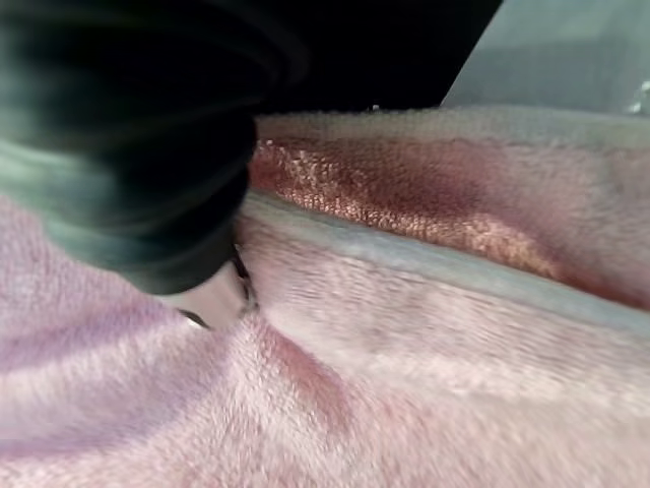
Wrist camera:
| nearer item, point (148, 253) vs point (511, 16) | Point (148, 253) |
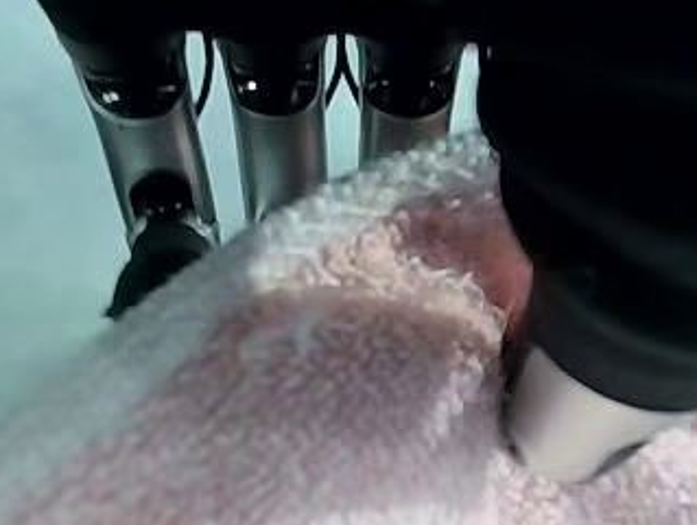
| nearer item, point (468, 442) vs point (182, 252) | Point (468, 442) |
